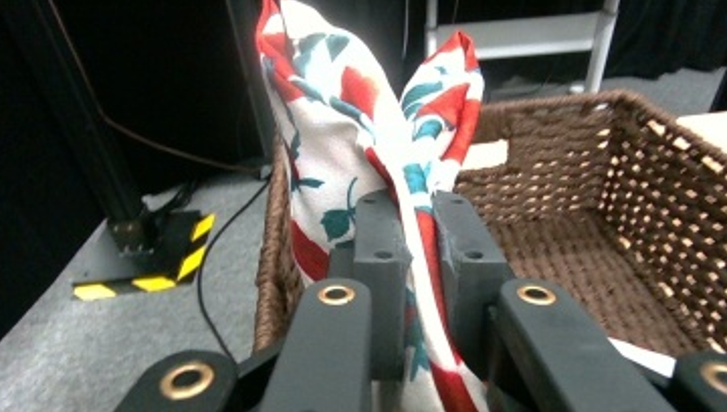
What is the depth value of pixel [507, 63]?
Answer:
About 213.2 cm
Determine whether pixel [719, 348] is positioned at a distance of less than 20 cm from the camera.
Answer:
No
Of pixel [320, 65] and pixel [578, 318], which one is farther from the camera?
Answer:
Pixel [320, 65]
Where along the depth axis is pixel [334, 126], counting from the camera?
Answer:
About 10.1 cm
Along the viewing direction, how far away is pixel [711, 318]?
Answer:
About 27.0 cm
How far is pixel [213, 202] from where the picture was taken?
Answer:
About 143.5 cm
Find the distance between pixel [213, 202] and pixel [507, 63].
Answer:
About 155.0 cm
